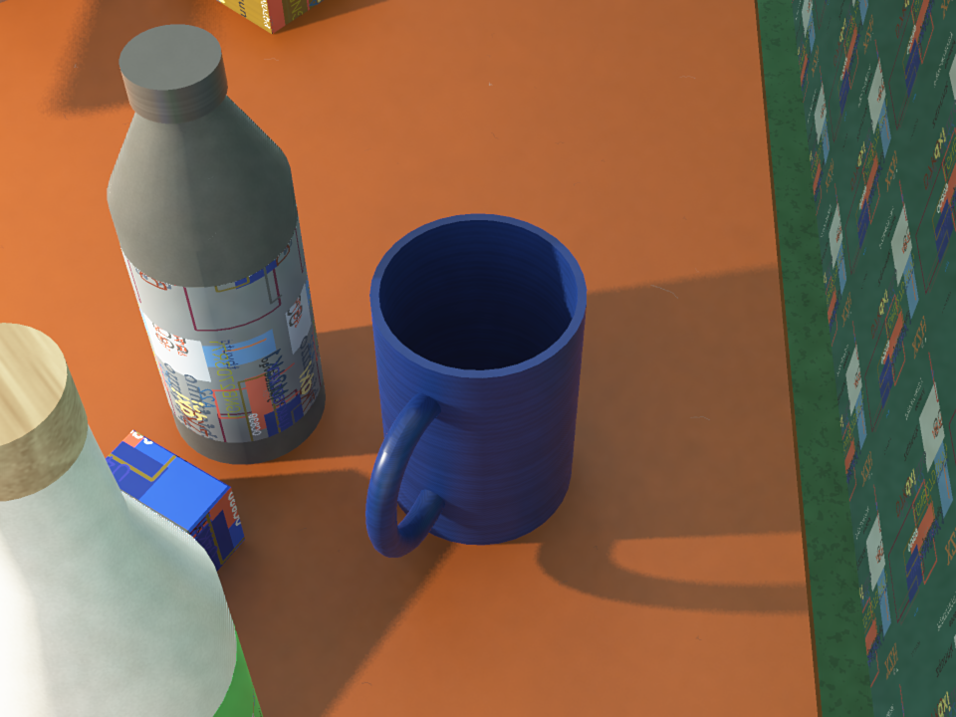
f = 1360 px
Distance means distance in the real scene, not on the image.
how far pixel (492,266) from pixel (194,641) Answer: 20.2 centimetres
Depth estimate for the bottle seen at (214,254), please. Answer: 42.7 centimetres
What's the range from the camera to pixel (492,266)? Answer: 47.7 centimetres
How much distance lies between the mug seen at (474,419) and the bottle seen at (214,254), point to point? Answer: 9.7 centimetres
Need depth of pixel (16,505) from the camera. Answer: 26.0 centimetres
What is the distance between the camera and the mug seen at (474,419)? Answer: 43.5 centimetres
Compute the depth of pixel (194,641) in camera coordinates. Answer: 31.5 centimetres
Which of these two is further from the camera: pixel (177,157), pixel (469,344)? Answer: pixel (469,344)
